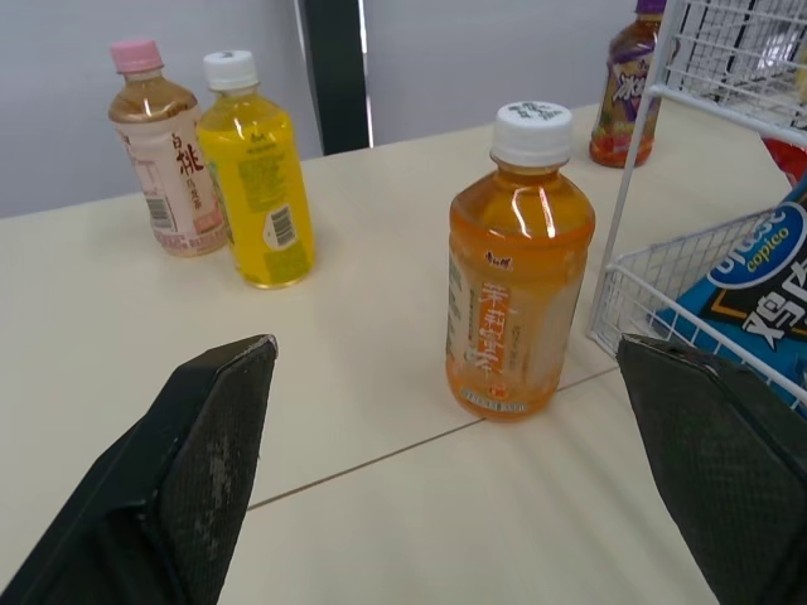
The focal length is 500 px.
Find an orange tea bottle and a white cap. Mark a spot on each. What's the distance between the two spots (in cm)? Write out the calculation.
Orange tea bottle: pixel (522, 223), depth: about 19.9 cm
White cap: pixel (531, 129), depth: about 18.4 cm
Gap across the image: about 3.3 cm
Depth gap = 19.9 - 18.4 = 1.5 cm
Distance = sqrt(gap across the image^2 + depth gap^2) = sqrt(3.3^2 + 1.5^2) = 3.6 cm
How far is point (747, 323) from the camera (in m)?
0.246
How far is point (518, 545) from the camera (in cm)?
21.9
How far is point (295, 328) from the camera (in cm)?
33.8
